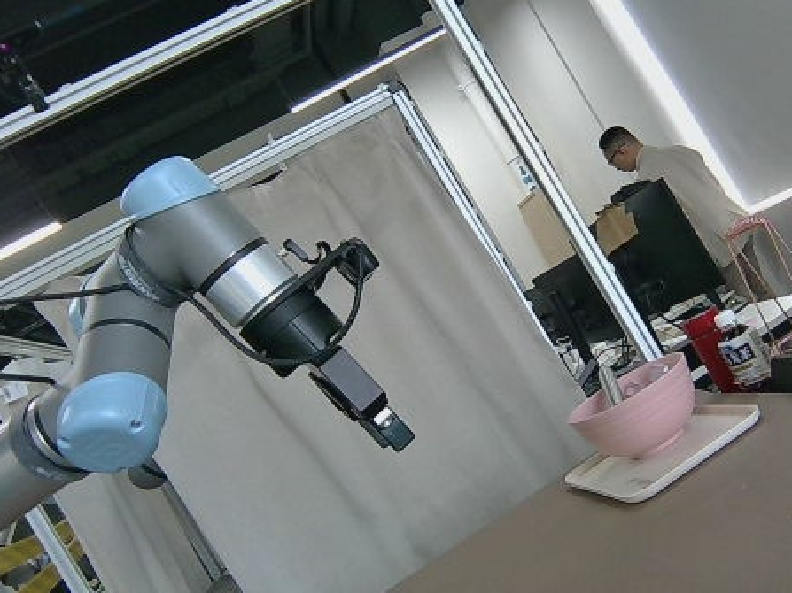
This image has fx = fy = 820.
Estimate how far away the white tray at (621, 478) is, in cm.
109.8
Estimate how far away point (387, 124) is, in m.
2.02
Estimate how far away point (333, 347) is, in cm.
66.5
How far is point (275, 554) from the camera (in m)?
1.84
